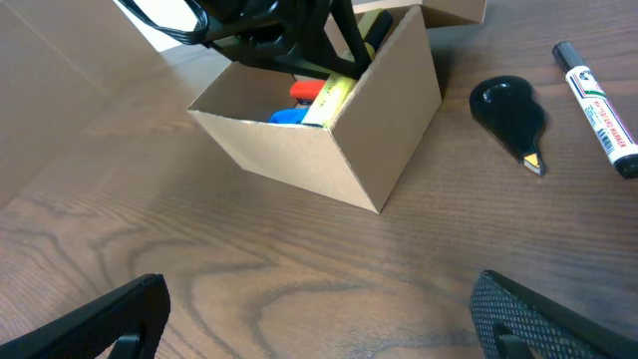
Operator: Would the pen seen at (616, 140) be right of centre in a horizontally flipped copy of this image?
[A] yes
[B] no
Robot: [B] no
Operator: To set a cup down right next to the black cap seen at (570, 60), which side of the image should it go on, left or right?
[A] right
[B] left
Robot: [A] right
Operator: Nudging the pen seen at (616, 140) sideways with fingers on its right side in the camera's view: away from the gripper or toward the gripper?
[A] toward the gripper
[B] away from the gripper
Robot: [A] toward the gripper
